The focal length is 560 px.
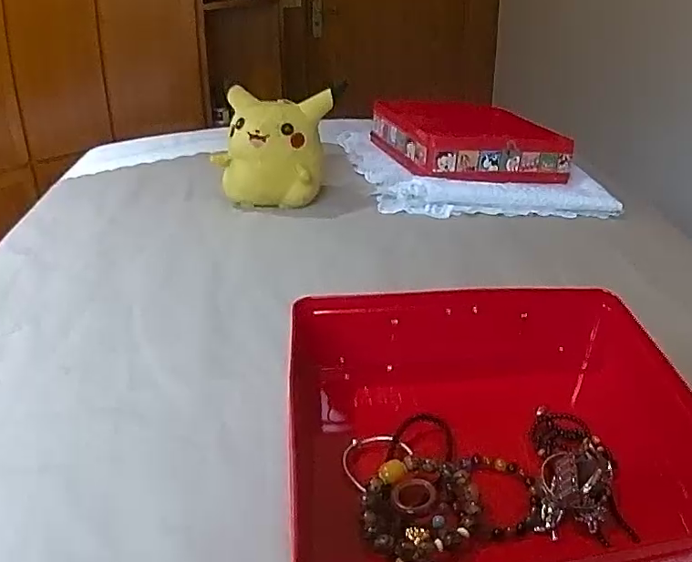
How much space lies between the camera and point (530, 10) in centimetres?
217.9

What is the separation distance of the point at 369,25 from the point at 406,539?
2.62 metres

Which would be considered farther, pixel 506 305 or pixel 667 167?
pixel 667 167

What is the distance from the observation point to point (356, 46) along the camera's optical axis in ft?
8.39

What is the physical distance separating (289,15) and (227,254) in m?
2.15

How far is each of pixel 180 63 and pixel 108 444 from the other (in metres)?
1.88

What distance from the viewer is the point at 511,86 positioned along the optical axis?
2484mm

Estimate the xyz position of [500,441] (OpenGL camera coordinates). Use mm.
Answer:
(106, -107, -361)

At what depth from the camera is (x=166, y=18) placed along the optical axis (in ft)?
6.00

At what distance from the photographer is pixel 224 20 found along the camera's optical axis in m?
2.10

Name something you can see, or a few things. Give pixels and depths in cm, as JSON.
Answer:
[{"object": "grey bed cover", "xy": [153, 430], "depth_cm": 37.2}]

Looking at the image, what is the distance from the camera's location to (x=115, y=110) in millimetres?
1963

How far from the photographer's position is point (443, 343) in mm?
421

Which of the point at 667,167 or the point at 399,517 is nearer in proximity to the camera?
the point at 399,517

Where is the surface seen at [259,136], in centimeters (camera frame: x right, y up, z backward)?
(-10.1, 17.4, -64.5)

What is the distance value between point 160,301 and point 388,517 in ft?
1.08

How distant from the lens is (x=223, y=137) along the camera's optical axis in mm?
1053

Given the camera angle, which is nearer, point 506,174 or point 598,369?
point 598,369
